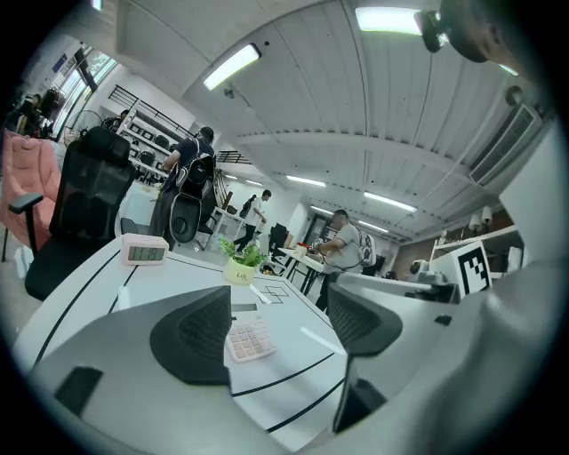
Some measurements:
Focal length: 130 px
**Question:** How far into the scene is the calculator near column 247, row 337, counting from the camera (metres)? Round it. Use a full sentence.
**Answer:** The calculator near column 247, row 337 lies at roughly 0.26 m from the camera.

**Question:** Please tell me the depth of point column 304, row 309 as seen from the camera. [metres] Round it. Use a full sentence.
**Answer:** In camera coordinates, point column 304, row 309 has a depth of 0.48 m.

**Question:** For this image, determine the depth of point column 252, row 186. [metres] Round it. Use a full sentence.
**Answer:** The camera's distance to point column 252, row 186 comes out to 5.04 m.

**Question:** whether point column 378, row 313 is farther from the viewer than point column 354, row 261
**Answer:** No

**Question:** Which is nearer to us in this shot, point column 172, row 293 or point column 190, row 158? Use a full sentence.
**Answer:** The nearer to the camera, of point column 172, row 293 and point column 190, row 158, is point column 172, row 293.

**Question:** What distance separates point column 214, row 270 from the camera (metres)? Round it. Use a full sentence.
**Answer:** The camera sees point column 214, row 270 at a depth of 0.48 m.

